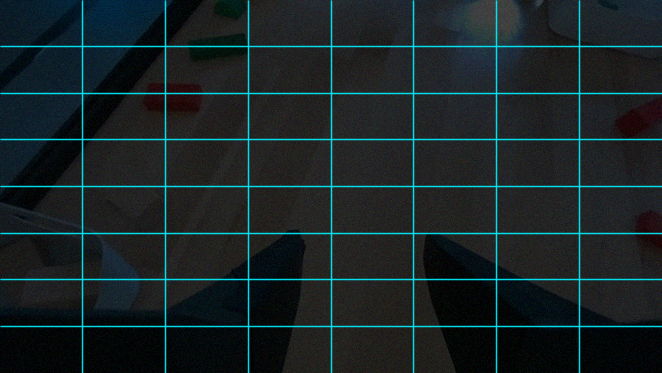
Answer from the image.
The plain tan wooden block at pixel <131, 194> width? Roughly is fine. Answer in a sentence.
The breadth of the plain tan wooden block at pixel <131, 194> is about 0.03 metres.

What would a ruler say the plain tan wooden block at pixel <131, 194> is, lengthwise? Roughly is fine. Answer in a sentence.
The longest visible dimension of the plain tan wooden block at pixel <131, 194> is 0.07 metres.

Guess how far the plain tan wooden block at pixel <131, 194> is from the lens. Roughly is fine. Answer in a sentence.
Along the camera's viewing axis, the plain tan wooden block at pixel <131, 194> is 0.31 metres out.

